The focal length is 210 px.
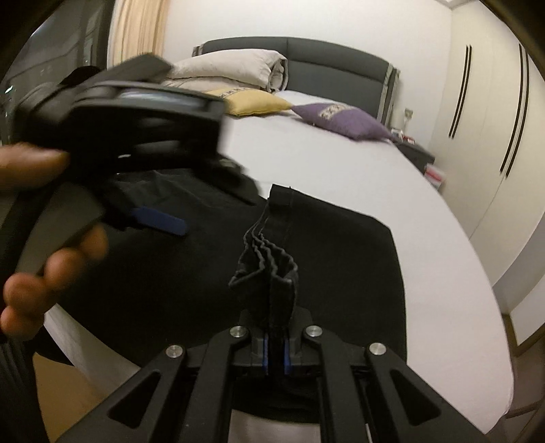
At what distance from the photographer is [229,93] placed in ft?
3.140

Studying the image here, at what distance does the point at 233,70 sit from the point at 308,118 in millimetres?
825

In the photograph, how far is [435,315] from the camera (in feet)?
0.738

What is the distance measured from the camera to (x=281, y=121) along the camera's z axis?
93.9cm

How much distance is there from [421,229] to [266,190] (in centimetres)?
35.4

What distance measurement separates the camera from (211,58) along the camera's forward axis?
1.187 meters

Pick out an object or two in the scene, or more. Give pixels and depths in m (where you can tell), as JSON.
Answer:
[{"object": "rolled pale duvet", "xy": [231, 68], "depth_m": 1.204}, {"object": "grey headboard", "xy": [337, 58], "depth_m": 1.486}, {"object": "white bed", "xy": [391, 177], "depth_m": 0.590}, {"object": "white wardrobe", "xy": [483, 112]}, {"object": "black pants", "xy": [340, 259]}, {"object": "purple cushion", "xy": [344, 119], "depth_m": 0.855}]

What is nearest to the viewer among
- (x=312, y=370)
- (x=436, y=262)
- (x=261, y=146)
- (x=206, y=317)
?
(x=312, y=370)

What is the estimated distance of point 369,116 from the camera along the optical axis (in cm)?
95.0

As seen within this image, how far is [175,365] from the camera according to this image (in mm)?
59

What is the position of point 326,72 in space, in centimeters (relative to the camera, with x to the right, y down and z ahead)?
(54.1, -160.8, 159.4)

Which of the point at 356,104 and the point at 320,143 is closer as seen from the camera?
the point at 320,143

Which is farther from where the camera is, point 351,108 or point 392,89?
point 392,89

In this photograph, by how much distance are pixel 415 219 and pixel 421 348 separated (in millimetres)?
328

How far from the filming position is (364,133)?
83.0 cm

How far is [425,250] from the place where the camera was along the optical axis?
0.333 metres

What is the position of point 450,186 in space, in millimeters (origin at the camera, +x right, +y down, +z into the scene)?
(1691, -456, 1438)

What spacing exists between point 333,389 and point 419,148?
250.2 centimetres
